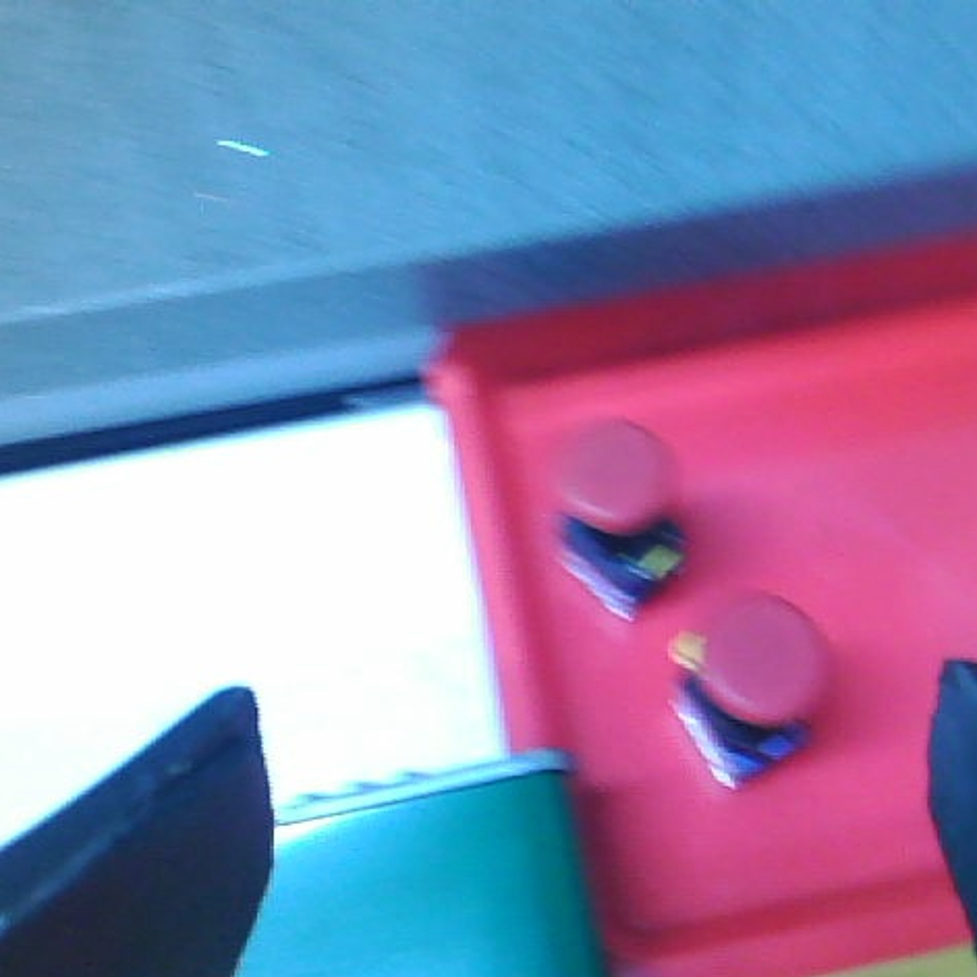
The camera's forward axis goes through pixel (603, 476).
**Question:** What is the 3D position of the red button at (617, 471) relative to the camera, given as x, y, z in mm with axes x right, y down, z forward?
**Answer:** (5, -1, 327)

